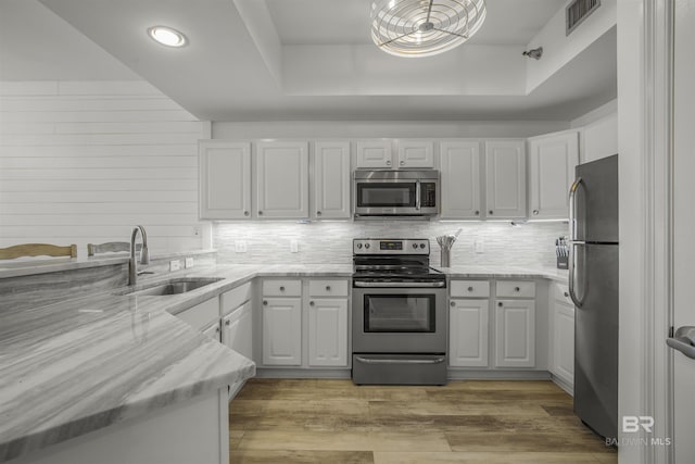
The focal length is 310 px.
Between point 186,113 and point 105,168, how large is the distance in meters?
1.12

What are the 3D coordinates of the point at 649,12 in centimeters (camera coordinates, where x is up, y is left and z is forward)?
(64, -88, 91)

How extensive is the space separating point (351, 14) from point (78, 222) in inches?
145

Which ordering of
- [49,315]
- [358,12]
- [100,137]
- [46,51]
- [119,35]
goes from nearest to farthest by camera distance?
[49,315] → [119,35] → [358,12] → [46,51] → [100,137]

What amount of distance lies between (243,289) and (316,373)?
102cm

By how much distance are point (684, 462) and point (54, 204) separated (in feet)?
16.9

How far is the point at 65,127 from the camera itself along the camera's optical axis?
3.56 metres

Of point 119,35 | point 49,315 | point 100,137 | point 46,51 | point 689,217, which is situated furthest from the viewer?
point 100,137

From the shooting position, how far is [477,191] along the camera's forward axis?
3.05 meters

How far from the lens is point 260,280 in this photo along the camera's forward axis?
2.83m

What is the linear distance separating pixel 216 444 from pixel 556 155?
330 centimetres

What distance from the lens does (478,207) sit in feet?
10.0

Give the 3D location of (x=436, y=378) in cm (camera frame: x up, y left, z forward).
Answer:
(-125, -75, 264)

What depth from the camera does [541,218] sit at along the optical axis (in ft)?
9.71

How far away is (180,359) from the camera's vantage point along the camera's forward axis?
79 centimetres

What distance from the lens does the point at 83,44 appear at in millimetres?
2891

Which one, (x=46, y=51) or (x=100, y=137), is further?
(x=100, y=137)

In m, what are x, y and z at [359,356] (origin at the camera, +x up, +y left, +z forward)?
(-1.08, -0.11, 2.69)

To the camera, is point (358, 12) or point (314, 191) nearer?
point (358, 12)

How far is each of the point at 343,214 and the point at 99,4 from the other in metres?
2.19

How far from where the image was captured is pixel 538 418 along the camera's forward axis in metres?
2.16

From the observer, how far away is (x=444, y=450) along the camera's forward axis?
1.84 metres

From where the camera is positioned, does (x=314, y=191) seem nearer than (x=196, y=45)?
No
